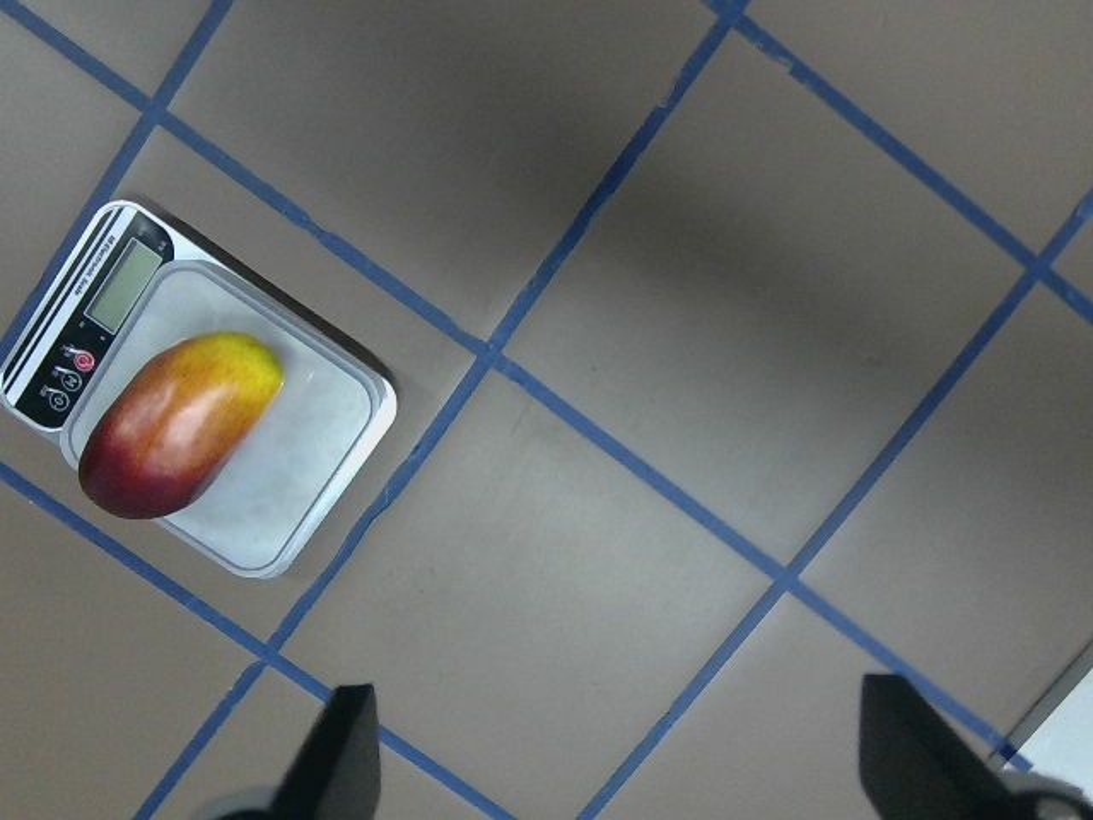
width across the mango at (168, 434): 6 cm.
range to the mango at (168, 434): 40 cm.
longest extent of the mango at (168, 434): 12 cm.
